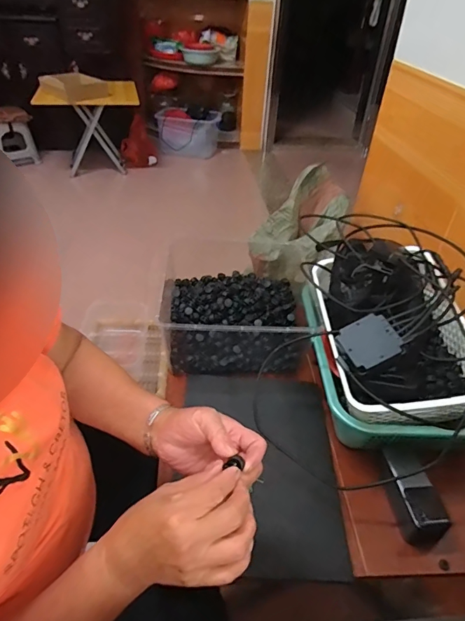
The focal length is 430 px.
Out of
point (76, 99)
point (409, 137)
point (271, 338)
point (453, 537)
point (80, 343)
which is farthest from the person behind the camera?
point (76, 99)

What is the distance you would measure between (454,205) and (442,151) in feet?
0.393

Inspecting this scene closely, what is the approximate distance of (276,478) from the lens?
68.4 centimetres

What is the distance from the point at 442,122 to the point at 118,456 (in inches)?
34.77

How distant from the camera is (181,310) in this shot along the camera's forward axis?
2.828ft

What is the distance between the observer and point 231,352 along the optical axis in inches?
31.68

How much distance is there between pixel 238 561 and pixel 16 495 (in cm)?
20.8

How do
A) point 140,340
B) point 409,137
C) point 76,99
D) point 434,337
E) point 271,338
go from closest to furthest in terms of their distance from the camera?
point 434,337 → point 271,338 → point 409,137 → point 140,340 → point 76,99

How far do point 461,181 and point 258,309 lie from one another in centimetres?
47.3

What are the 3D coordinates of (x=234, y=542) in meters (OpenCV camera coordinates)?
(0.001, 0.197, 0.361)

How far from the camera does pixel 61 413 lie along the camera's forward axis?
456 mm

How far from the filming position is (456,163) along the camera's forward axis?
2.773 feet

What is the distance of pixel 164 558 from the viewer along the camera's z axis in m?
0.359

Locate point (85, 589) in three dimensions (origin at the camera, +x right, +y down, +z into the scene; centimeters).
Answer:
(-12.9, 24.5, 37.4)

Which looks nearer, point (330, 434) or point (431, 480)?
point (431, 480)

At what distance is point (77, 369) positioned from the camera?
55.4 centimetres

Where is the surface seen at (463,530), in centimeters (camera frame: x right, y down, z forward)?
(33.6, 31.9, 61.9)

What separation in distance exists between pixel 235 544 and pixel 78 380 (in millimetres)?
298

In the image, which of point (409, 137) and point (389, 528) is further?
point (409, 137)

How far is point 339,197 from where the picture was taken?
1.236 meters

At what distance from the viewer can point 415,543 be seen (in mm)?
610

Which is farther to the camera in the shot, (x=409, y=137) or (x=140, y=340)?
(x=140, y=340)

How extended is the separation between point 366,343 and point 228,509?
35.1 centimetres
